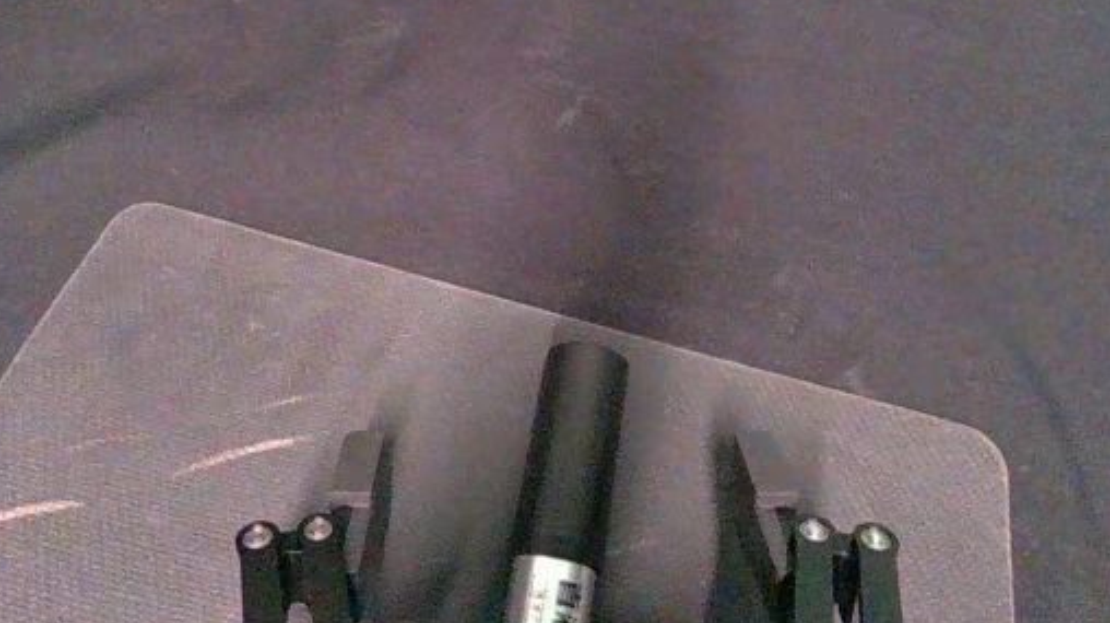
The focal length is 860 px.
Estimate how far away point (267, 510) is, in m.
0.188
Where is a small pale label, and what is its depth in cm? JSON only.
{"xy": [551, 600], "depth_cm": 16.8}
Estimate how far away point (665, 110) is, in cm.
25.2
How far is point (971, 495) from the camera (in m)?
0.195
